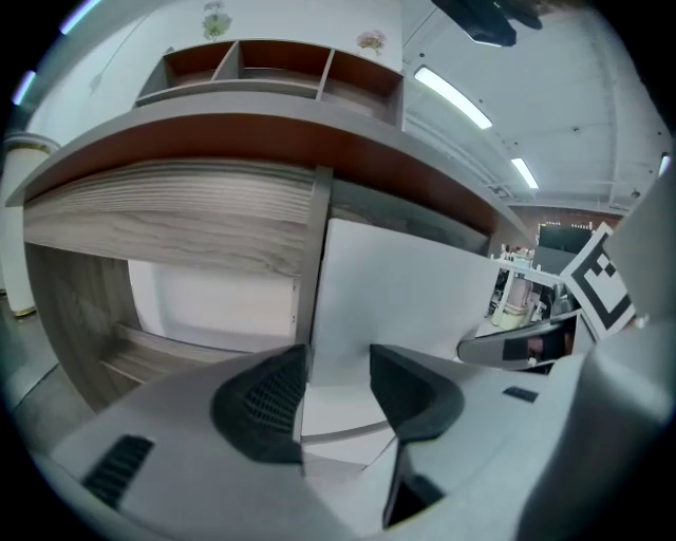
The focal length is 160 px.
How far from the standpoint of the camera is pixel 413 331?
0.10 metres

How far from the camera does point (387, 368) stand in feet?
0.25

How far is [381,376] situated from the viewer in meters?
0.08

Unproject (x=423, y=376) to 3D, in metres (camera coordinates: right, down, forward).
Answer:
(0.032, 0.041, 0.050)

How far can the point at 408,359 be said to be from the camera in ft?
0.22

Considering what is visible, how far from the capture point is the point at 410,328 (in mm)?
101

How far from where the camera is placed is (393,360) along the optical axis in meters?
0.07

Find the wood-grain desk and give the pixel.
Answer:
(170, 210)

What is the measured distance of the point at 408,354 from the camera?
73 mm

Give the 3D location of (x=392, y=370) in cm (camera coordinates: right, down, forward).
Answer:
(2.7, 5.0, 7.0)

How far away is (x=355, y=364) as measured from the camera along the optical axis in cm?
9.7
